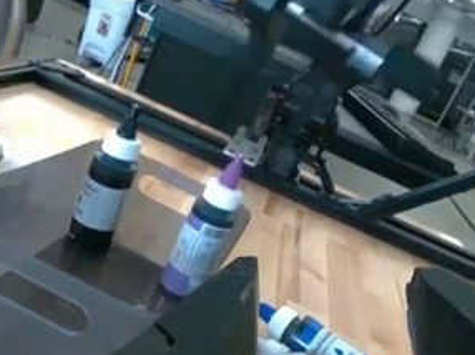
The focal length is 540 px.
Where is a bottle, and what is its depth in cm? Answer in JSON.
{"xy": [211, 218], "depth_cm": 41.3}
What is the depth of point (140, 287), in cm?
43.6
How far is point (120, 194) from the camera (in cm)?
42.6
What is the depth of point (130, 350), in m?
0.07
